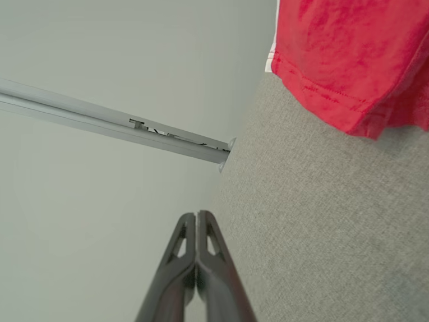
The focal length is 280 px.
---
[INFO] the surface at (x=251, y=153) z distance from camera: 381 mm
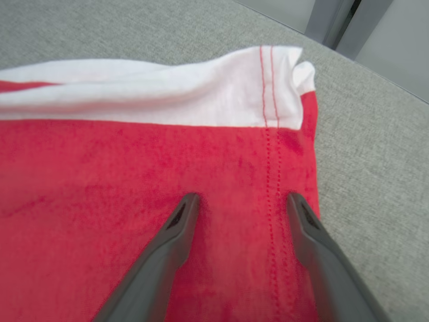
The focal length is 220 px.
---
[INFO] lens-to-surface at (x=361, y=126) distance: 95 mm
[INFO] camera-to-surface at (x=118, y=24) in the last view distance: 130 mm
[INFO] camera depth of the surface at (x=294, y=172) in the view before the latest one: 259 mm
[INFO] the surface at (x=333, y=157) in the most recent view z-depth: 91 mm
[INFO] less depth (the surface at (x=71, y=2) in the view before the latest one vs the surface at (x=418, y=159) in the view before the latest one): the surface at (x=418, y=159) in the view before the latest one
